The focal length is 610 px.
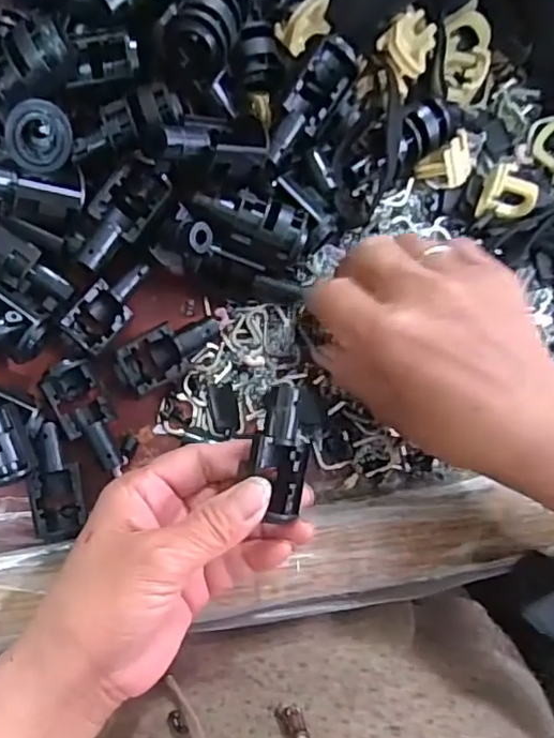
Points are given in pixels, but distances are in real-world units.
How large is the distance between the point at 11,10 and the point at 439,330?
0.225 m

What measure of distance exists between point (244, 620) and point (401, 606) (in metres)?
0.094

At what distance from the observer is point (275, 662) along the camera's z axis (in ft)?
0.932

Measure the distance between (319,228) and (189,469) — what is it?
5.01 inches

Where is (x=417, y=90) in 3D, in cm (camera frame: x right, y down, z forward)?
(6.1, -13.0, 34.3)

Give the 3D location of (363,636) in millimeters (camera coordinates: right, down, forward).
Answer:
(41, 138, 306)

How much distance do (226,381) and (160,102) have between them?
0.126 meters

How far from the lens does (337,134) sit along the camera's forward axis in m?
0.322

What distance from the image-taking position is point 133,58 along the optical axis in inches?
10.99

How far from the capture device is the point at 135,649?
8.04 inches

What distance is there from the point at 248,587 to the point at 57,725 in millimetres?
106

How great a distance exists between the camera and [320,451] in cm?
31.5

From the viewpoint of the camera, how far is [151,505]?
0.766 feet

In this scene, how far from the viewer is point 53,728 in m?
0.194

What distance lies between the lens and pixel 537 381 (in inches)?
10.03

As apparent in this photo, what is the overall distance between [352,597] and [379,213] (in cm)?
19.3

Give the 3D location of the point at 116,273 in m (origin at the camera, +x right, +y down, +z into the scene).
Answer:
(-0.078, -0.041, 0.284)

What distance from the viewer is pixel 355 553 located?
294mm
